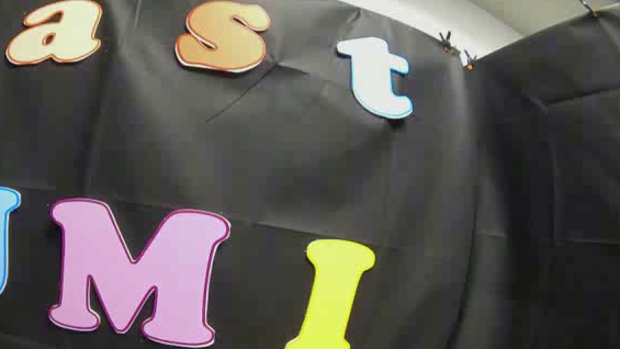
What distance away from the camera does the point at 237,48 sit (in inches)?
28.71

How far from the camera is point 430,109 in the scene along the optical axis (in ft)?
2.92

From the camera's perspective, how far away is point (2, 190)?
0.50 metres

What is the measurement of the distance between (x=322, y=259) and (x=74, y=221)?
0.50 meters

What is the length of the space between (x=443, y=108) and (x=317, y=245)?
0.56m

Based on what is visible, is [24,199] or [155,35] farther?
[155,35]

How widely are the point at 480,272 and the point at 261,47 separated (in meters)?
0.82

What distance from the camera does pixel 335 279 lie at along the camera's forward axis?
28.05 inches

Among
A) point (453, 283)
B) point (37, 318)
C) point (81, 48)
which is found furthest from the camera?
point (453, 283)

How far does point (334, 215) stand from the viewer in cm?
73.6

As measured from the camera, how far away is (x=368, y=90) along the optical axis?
0.83 m

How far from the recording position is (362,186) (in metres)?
0.77

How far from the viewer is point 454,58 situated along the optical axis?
0.97 meters

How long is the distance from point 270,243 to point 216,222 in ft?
0.38

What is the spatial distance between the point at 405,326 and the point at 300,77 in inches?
27.02

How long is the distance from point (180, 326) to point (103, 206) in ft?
1.01

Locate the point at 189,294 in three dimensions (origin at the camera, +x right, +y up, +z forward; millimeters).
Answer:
(-224, -255, 596)

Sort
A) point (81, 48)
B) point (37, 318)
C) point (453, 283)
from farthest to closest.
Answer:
point (453, 283), point (81, 48), point (37, 318)

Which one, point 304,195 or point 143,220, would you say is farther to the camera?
point 304,195

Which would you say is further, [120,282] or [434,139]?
[434,139]

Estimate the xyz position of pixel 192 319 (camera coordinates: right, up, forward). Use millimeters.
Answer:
(-219, -315, 592)

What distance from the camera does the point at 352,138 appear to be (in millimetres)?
781

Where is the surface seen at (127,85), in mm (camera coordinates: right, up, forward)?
(-337, 223, 620)
